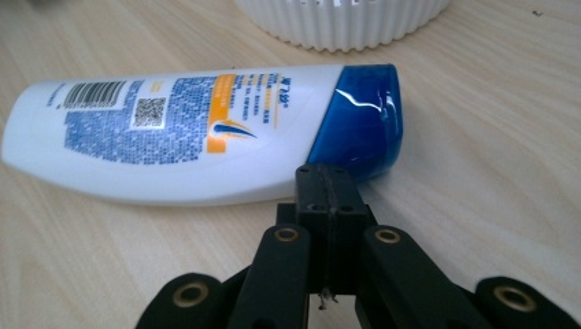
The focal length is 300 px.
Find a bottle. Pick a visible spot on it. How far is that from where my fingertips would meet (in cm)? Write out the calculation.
Where the fingertips would meet: pixel (313, 181), depth ≈ 11.2 cm
Bottle: pixel (200, 139), depth ≈ 11.5 cm
Ahead = object depth − fingertip depth = 11.5 − 11.2 = 0.3 cm
Right of the fingertips ≈ -4.3 cm
Down from the fingertips ≈ -1.6 cm
Total distance = √(ahead² + right² + down²) = √(0.3² + (-4.3)² + (-1.6)²) = 4.6 cm
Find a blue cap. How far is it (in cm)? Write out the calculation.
Pixel: (358, 141)
Edge pixels: (330, 105), (402, 134)
Size in pixels = √((402 − 330)² + (134 − 105)²) = 78 px
True size ≈ 2.9 cm
Distance from the camera = focal length × true size ÷ size in pixels = 300 × 2.9 ÷ 78 = 11.2 cm
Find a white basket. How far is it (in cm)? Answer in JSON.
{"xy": [332, 25], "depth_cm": 14.3}
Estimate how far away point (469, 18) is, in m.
0.161
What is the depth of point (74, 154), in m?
0.121
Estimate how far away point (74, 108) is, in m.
0.125
